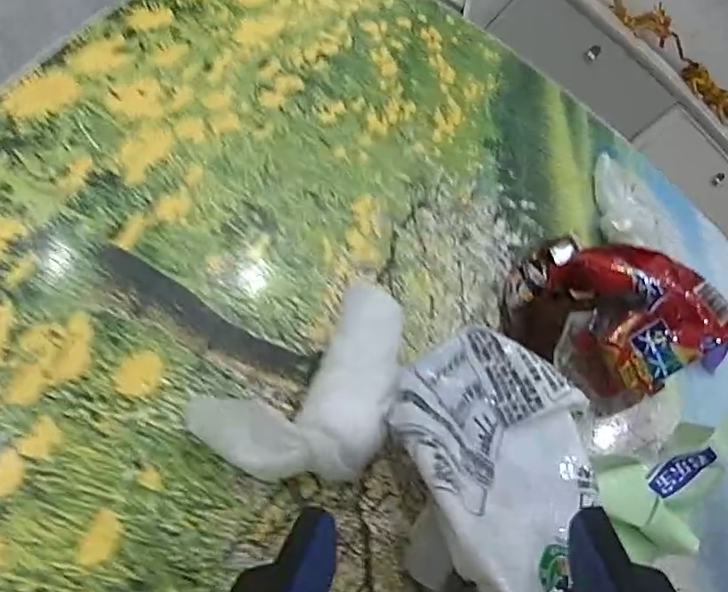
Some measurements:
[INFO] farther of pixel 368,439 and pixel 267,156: pixel 267,156
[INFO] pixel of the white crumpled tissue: 330,407
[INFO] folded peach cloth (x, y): no folded peach cloth in this image
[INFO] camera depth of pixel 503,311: 24.8 centimeters
